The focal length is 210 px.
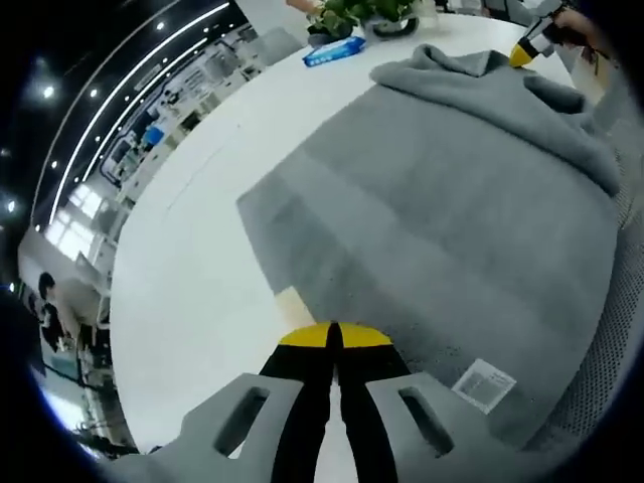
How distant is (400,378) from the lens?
0.059m

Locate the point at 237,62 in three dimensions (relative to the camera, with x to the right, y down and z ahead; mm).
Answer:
(-1353, -2512, 2132)

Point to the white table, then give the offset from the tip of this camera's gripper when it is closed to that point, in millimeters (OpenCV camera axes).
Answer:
(191, 272), offset (-167, -5, 94)

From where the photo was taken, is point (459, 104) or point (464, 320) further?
point (459, 104)

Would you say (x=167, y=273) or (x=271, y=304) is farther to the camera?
(x=167, y=273)

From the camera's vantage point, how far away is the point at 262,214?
0.207m

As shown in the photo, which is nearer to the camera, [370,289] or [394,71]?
[370,289]

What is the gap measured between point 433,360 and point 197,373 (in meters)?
0.209

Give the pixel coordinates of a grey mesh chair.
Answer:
(609, 341)

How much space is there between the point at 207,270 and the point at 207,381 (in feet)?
0.395

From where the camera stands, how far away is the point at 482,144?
5.58 inches

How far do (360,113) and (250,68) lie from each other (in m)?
2.973

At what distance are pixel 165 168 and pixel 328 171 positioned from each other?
82.3 cm

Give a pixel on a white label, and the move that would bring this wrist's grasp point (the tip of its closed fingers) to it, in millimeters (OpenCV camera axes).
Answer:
(482, 385), offset (87, 33, -52)

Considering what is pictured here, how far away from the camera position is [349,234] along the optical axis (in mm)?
155

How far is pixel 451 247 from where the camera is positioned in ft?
0.392

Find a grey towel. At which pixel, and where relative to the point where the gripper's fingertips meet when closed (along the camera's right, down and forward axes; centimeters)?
[443, 212], offset (8.0, -6.6, 0.8)

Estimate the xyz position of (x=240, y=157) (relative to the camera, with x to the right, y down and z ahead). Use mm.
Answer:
(-141, -122, 301)

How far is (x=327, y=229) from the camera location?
0.164 meters

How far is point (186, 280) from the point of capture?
21.7 centimetres

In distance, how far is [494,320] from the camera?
0.088 metres
